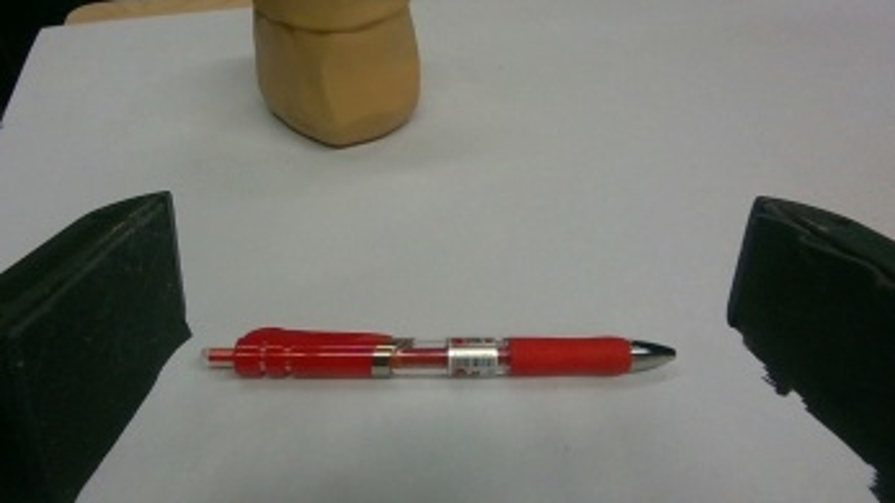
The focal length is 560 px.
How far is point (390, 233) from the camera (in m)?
0.231
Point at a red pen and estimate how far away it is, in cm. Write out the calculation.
Location: (437, 357)
Edges: (205, 353), (674, 353)
Span in pixels = 674 - 205 = 469 px
Real span ≈ 15.1 cm
Distance = focal length * real span / span in pixels = 560 * 15.1 / 469 = 18.0 cm
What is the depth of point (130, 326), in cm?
7.6
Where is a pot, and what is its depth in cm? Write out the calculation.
Location: (336, 37)
Edges: (255, 29), (411, 14)
Span in pixels = sqrt((411 - 255)^2 + (29 - 14)^2) = 157 px
Real span ≈ 7.3 cm
Distance = focal length * real span / span in pixels = 560 * 7.3 / 157 = 26.0 cm
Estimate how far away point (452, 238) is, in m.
0.229
